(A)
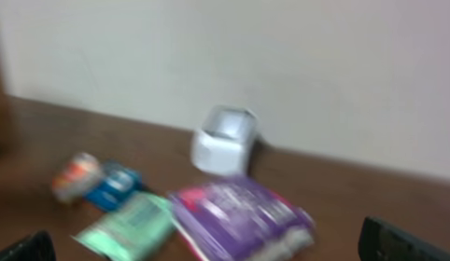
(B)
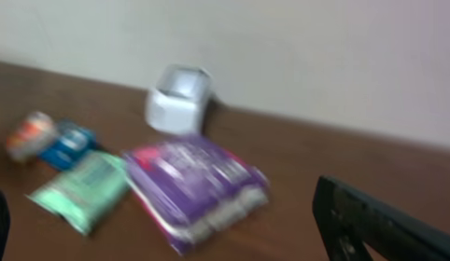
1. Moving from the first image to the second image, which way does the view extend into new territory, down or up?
down
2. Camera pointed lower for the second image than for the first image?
yes
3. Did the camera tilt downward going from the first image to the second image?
yes
